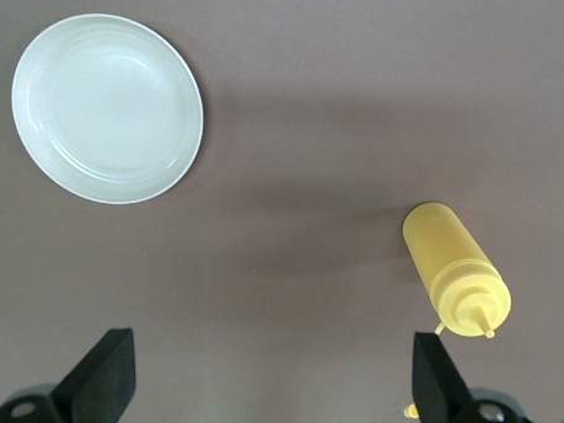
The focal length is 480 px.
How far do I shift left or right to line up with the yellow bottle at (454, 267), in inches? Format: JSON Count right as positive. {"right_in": 5}
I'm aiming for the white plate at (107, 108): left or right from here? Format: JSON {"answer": "left"}
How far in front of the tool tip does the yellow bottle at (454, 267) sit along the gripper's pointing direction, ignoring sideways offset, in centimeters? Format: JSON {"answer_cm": 24}
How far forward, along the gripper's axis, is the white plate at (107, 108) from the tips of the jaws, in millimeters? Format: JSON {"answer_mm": 358}
